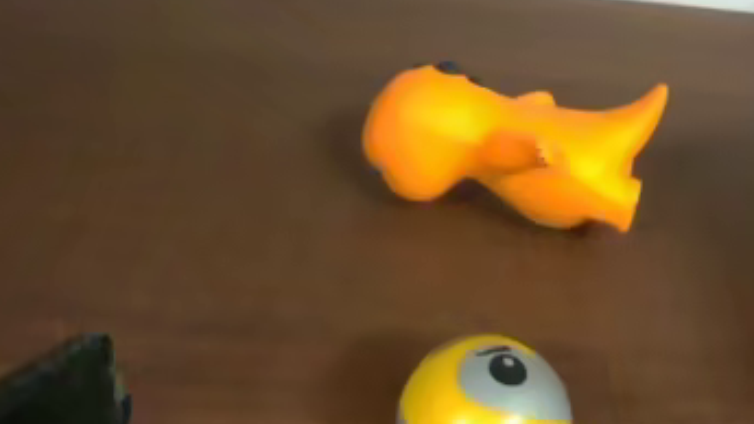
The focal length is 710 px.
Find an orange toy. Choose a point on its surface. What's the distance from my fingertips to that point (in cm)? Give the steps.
Where the fingertips would meet: at (460, 366), depth ≈ 9.5 cm
Orange toy: at (545, 154), depth ≈ 32.5 cm
Forward = object depth − fingertip depth = 32.5 − 9.5 = 23.0 cm
Right of the fingertips ≈ 3.6 cm
Down from the fingertips ≈ -1.6 cm
Distance = √(forward² + right² + down²) = √(23.0² + 3.6² + (-1.6)²) = 23.3 cm
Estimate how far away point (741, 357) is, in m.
0.306
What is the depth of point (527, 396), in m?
0.216
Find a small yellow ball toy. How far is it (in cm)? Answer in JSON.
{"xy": [481, 407], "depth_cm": 21.2}
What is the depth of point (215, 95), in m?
0.438
